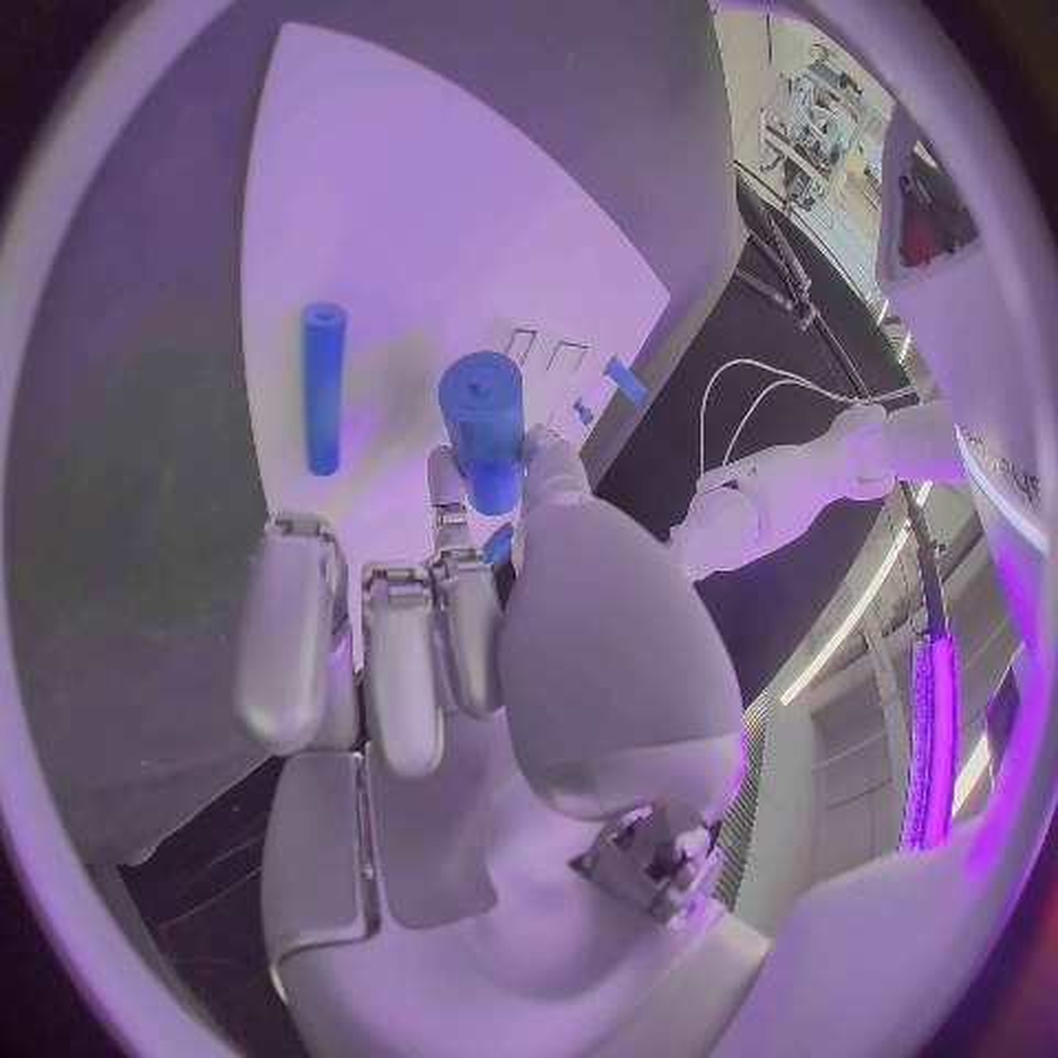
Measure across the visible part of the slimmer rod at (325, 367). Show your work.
True size: about 4.9 cm
Endpoints: (325, 303), (325, 474)
Apparent size = 474 - 303 = 171 px
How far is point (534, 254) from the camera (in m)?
0.123
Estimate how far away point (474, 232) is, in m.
0.095
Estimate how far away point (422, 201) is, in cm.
7.4
